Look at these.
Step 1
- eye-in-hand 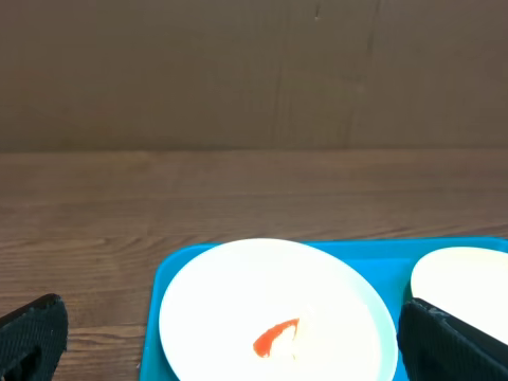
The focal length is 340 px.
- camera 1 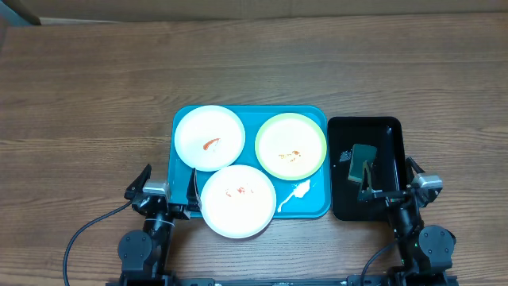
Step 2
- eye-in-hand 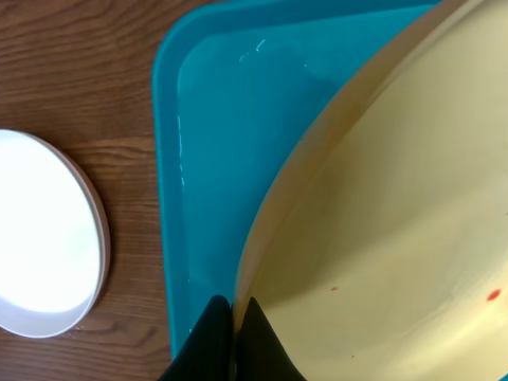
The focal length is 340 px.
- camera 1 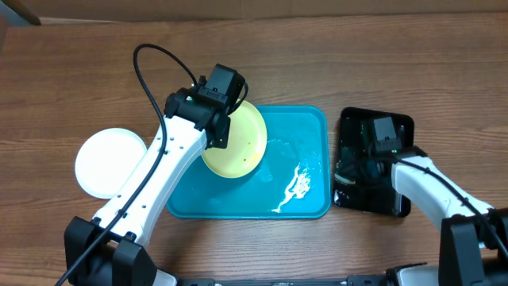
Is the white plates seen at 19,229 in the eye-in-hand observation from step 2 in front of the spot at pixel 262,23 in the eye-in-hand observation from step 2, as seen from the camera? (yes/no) no
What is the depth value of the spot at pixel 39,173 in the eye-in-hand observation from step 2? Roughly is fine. From where the picture was taken, the spot at pixel 39,173 in the eye-in-hand observation from step 2 is about 29 centimeters away.
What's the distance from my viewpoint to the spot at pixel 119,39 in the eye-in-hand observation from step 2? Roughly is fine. From the lens, the spot at pixel 119,39 in the eye-in-hand observation from step 2 is about 26 centimeters away.
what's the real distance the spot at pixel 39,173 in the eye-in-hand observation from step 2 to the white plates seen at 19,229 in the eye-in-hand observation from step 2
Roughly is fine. The segment joining the spot at pixel 39,173 in the eye-in-hand observation from step 2 and the white plates seen at 19,229 in the eye-in-hand observation from step 2 has a length of 6 centimeters.
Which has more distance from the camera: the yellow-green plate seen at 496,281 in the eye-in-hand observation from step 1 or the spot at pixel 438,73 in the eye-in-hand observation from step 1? From the camera's viewpoint, the farther of the spot at pixel 438,73 in the eye-in-hand observation from step 1 and the yellow-green plate seen at 496,281 in the eye-in-hand observation from step 1 is the spot at pixel 438,73 in the eye-in-hand observation from step 1.
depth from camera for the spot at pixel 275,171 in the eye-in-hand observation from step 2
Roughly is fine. The spot at pixel 275,171 in the eye-in-hand observation from step 2 sits 24 centimeters from the camera.
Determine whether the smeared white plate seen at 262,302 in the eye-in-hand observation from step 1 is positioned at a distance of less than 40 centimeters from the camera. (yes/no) yes
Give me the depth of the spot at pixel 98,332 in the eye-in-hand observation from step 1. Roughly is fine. The spot at pixel 98,332 in the eye-in-hand observation from step 1 lies at roughly 27 centimeters from the camera.
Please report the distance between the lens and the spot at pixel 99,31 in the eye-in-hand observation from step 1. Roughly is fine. The z-distance from the camera to the spot at pixel 99,31 in the eye-in-hand observation from step 1 is 49 centimeters.
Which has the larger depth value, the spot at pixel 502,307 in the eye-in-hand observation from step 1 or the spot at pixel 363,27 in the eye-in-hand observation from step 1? Measured from the camera, the farther of the spot at pixel 502,307 in the eye-in-hand observation from step 1 and the spot at pixel 363,27 in the eye-in-hand observation from step 1 is the spot at pixel 363,27 in the eye-in-hand observation from step 1.
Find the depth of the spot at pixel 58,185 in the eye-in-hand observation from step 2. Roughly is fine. The picture puts the spot at pixel 58,185 in the eye-in-hand observation from step 2 at a depth of 28 centimeters.
